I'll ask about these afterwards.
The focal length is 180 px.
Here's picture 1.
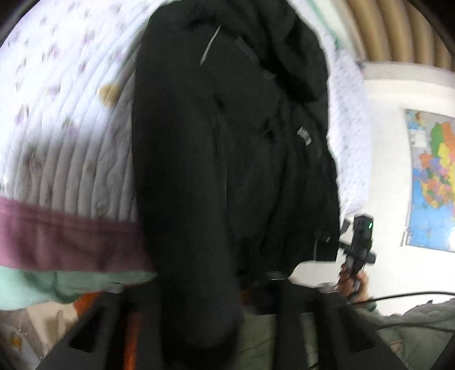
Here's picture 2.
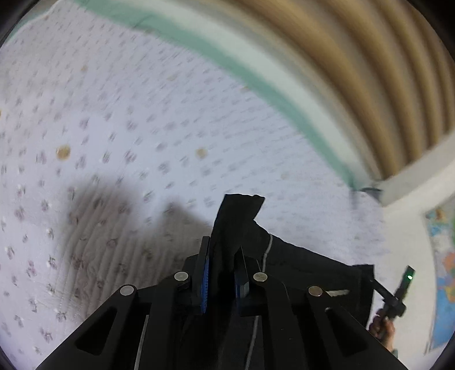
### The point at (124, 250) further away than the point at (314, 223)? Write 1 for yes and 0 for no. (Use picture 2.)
0

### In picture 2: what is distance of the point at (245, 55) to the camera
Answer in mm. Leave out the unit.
456

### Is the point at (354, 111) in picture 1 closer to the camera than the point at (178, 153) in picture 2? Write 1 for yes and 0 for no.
0

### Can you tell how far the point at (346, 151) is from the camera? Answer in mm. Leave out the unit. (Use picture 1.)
675

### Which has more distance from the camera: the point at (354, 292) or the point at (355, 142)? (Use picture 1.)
point at (355, 142)

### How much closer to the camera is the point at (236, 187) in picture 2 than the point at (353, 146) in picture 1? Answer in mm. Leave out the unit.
395

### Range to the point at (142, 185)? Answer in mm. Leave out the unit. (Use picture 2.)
207

